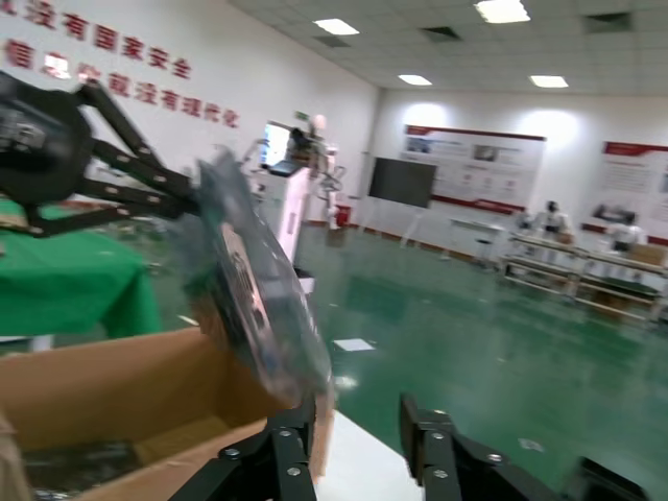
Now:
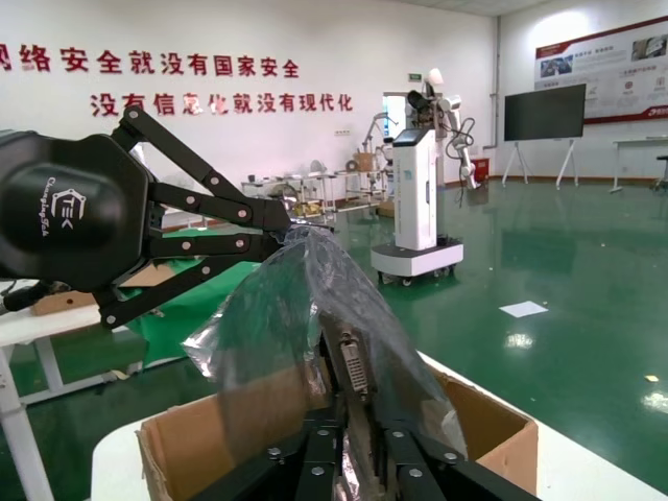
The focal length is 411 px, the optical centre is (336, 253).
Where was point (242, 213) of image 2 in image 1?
[158, 178]
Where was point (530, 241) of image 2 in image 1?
[371, 288]
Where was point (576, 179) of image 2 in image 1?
[417, 243]
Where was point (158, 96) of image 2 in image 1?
[13, 43]
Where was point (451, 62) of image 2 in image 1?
[336, 113]
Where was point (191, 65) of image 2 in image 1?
[66, 24]
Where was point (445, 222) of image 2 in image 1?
[302, 256]
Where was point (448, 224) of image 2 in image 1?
[304, 258]
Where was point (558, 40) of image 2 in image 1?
[424, 124]
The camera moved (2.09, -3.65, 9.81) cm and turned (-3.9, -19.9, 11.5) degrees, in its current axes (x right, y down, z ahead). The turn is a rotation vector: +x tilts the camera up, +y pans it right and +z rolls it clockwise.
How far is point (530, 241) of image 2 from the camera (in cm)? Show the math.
Same point in image 1: (371, 288)
Lens distortion: small
Corrected for the turn = (371, 288) rotated by (3.9, 19.9, -11.5) degrees = (529, 238)
Parallax in y = 238 - 241 = -3 px, too small to triangulate
Depth ≈ 422.7 cm
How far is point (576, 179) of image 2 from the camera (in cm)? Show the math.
Same point in image 1: (417, 243)
Lens distortion: small
Corrected for the turn = (417, 243) rotated by (3.9, 19.9, -11.5) degrees = (576, 177)
Parallax in y = 177 - 179 = -2 px, too small to triangulate
Depth ≈ 689.3 cm
